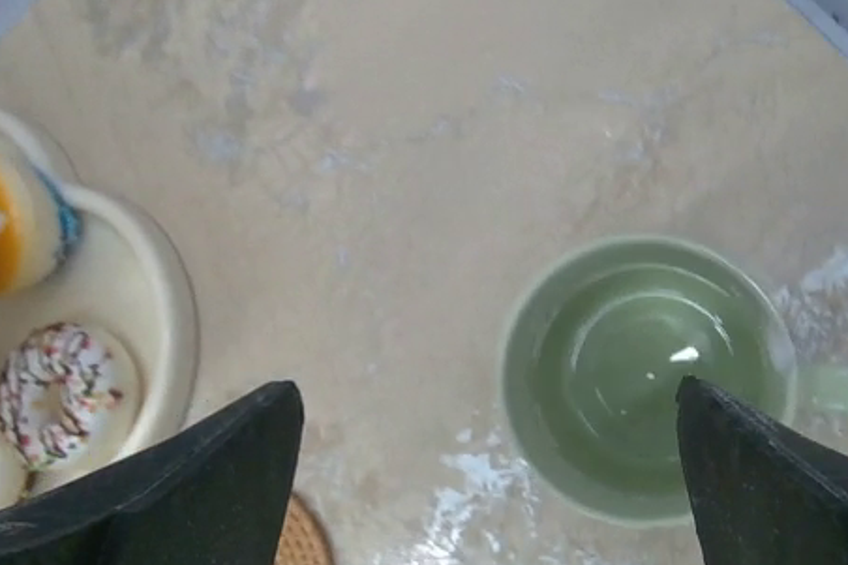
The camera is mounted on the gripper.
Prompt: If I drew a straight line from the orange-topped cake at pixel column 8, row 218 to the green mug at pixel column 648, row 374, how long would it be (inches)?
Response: 12 inches

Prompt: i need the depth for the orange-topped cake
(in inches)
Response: 13 inches

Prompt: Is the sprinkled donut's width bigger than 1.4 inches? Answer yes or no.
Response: yes

